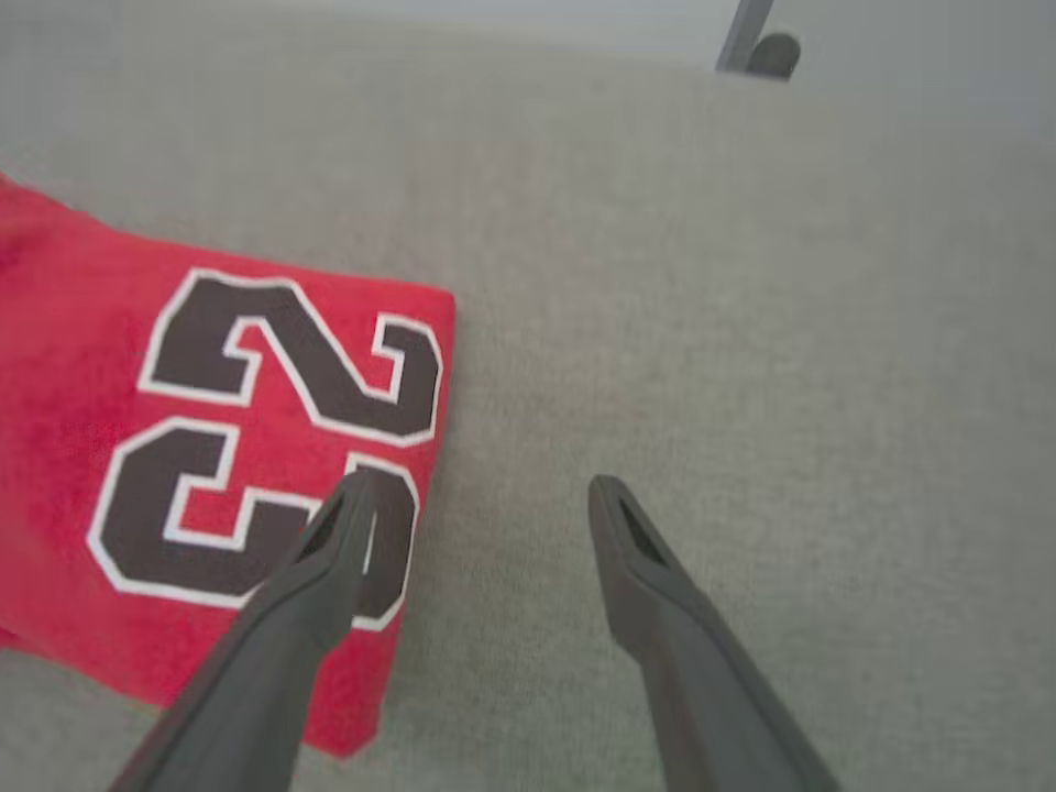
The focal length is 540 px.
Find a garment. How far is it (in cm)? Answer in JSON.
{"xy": [81, 399], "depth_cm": 13.8}
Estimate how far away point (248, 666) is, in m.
0.065
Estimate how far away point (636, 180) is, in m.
0.247
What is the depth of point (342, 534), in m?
0.088
